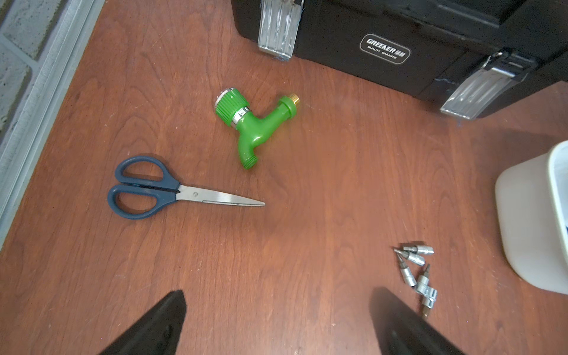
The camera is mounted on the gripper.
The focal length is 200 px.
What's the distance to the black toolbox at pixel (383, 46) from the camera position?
23.9 cm

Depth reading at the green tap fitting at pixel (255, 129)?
23.3 cm

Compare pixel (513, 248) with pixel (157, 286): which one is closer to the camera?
pixel (157, 286)

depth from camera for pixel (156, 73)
26.4 cm

